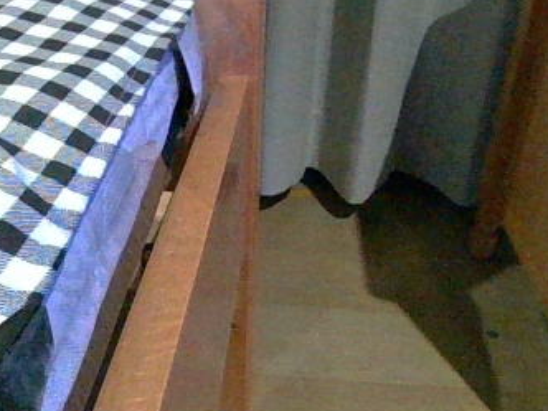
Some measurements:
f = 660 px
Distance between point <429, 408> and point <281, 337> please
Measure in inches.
7.6
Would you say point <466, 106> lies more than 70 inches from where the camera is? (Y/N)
N
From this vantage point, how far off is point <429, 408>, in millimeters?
738
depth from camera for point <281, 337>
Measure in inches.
32.2
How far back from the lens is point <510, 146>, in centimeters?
85.5
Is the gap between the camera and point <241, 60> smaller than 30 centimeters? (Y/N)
N
